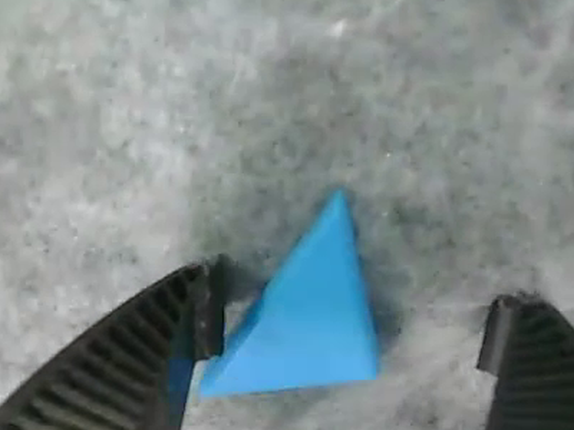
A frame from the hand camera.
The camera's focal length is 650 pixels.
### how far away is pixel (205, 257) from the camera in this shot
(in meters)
The depth is 0.113 m.

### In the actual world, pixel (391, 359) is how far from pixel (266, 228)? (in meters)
Straight line: 0.036 m.

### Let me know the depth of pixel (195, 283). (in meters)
Pixel (195, 283) sits about 0.111 m away.

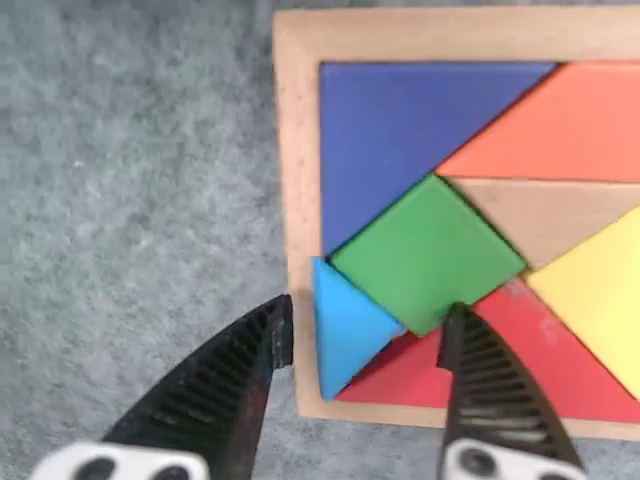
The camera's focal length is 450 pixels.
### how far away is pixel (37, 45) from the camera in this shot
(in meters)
The depth is 0.110 m.

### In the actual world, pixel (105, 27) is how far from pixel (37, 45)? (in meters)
Straight line: 0.019 m.

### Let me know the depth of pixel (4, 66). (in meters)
Pixel (4, 66) sits about 0.113 m away.

